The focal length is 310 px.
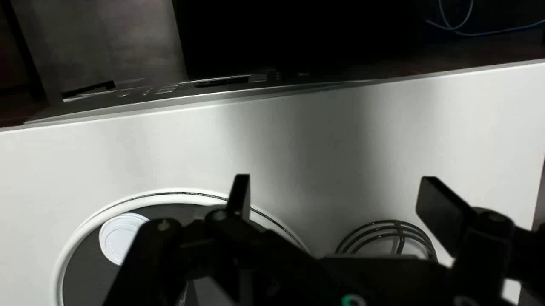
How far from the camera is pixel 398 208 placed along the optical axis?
0.492 metres

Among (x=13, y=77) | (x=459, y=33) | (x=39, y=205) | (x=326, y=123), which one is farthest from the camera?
(x=13, y=77)

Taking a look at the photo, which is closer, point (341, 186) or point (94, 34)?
point (341, 186)

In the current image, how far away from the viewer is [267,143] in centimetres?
45.4

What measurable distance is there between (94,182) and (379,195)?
436 millimetres

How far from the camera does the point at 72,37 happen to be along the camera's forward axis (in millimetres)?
1241

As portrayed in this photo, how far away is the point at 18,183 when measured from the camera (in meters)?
0.475

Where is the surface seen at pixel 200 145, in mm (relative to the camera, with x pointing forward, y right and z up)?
(454, -108, 12)

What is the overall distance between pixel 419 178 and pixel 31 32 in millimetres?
1490

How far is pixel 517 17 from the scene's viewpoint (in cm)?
63.7

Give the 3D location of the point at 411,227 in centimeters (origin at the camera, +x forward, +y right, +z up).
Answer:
(50.1, 21.9, -11.8)

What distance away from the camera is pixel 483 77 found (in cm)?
42.2

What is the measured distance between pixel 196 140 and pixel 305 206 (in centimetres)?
19.4

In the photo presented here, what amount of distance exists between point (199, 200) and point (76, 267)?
239 millimetres

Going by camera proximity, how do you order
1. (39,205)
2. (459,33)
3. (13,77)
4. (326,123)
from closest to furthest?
(326,123) → (39,205) → (459,33) → (13,77)

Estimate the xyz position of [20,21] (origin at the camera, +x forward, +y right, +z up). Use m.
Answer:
(1.215, -0.987, 0.519)

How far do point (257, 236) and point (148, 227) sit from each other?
0.039 meters

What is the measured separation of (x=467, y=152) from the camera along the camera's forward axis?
18.05 inches

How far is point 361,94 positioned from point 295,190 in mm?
170

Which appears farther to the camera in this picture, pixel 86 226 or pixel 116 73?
pixel 116 73

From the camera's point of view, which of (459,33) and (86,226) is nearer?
(86,226)

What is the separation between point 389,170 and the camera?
0.469 m

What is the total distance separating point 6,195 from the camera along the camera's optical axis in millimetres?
483
